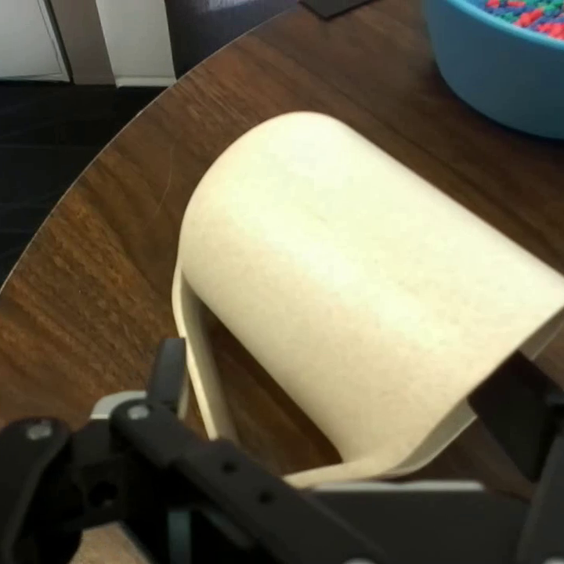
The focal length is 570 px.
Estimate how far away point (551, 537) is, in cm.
7.3
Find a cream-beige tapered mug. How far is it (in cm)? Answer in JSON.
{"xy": [380, 298], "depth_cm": 14.0}
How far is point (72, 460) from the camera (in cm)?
10.8
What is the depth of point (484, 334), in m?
0.127
